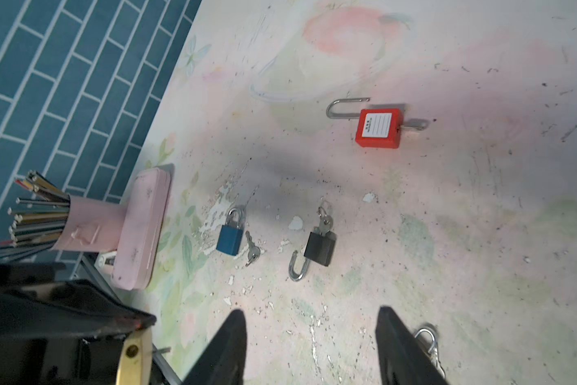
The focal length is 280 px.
Which of the red padlock at (378, 129) or the loose key at (252, 249) would a wiper moving downward from the image's top border reach sooner?

The red padlock.

Counting pixel rows from the top of the image, which of the blue padlock at (231, 235) or the red padlock at (378, 129) has the lower row index?

The red padlock.

In which direction, leftward or rightward from the camera, would a sideways sweep of the red padlock at (378, 129) bring it into contact with the blue padlock at (231, 235)?

Leftward.

In this photo, which edge of the red padlock at (378, 129) faces toward the loose key at (252, 249): left or right?

Left.

